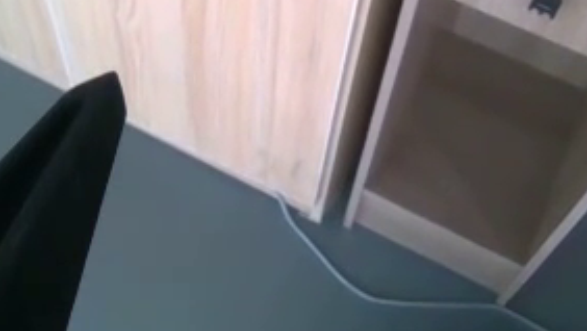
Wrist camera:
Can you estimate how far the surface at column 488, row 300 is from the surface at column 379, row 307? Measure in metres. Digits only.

0.174

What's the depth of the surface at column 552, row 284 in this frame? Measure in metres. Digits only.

1.109

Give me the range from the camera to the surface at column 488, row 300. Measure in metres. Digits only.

1.086

